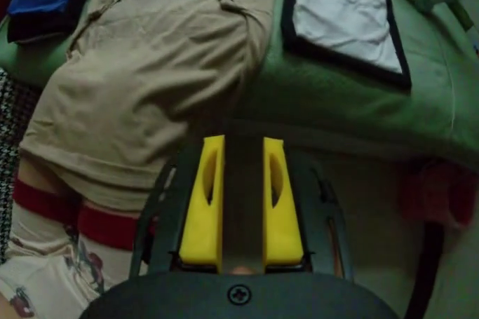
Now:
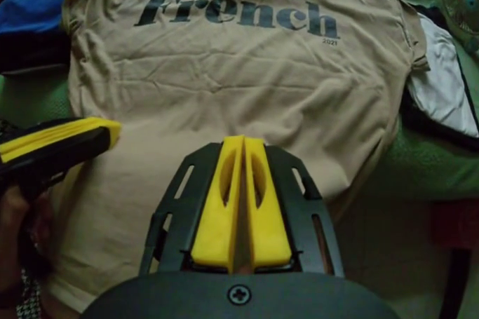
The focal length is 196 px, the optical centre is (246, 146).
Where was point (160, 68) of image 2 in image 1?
[118, 28]
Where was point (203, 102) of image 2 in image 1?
[135, 44]
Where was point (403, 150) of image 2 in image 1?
[282, 69]
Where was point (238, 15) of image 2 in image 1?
out of view
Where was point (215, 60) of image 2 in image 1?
[149, 20]
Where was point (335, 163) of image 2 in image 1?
[211, 74]
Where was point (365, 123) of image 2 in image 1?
[244, 49]
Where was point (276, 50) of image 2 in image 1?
[190, 9]
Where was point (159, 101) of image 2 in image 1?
[113, 47]
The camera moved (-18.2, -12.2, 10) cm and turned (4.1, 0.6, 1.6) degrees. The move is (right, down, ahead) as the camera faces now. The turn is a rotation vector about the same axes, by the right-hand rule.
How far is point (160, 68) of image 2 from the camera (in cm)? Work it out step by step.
In image 1: (118, 28)
Lens distortion: too large to triangulate
Depth ≈ 26.9 cm
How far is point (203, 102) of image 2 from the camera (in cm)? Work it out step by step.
In image 1: (135, 44)
Lens distortion: too large to triangulate
Depth ≈ 25.0 cm
